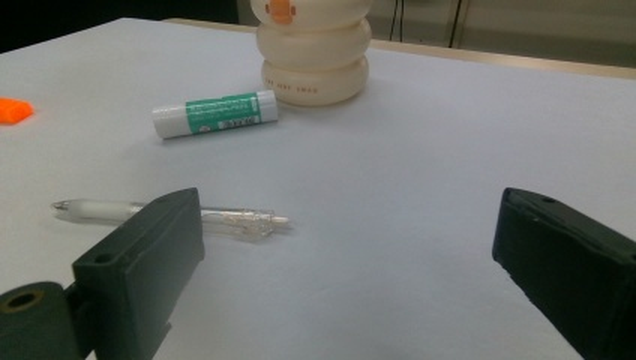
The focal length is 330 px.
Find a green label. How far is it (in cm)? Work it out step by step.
Position in the image: (230, 111)
Edge pixels: (187, 118), (258, 108)
Apparent size = sqrt((258 - 187)**2 + (118 - 108)**2) = 72 px
Actual size ~ 5.5 cm
Distance from the camera = focal length * actual size / apparent size = 330 * 5.5 / 72 = 25.2 cm
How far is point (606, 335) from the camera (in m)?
0.063
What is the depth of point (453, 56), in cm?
43.6
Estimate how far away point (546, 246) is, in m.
0.075
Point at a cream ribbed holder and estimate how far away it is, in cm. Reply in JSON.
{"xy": [314, 32], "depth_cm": 24.9}
